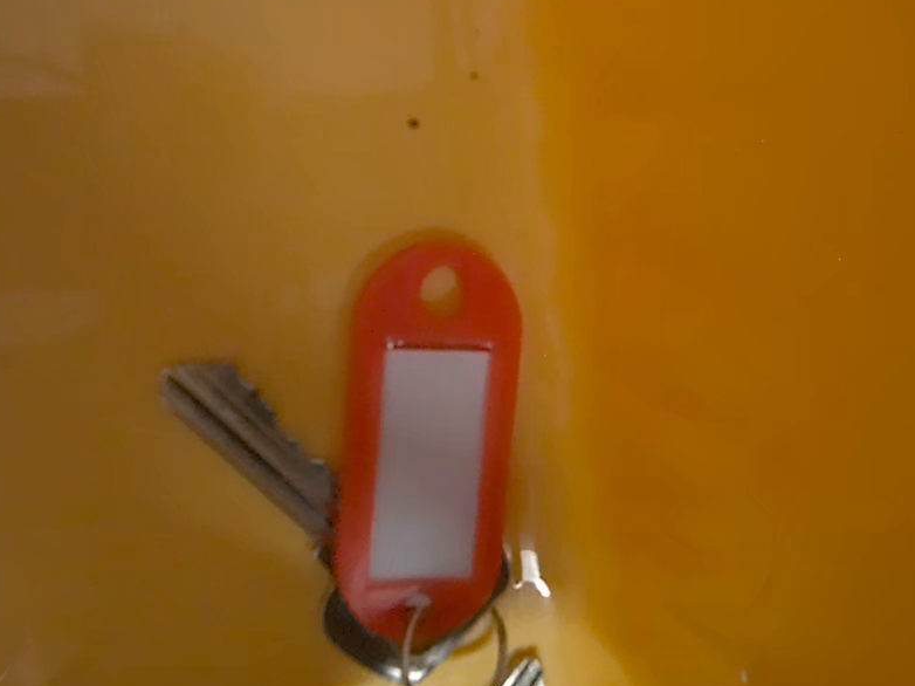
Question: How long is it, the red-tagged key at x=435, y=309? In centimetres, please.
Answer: 4.8 centimetres.

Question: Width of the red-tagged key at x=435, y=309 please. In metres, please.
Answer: 0.023 metres.

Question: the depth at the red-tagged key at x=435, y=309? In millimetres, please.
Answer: 101 millimetres.

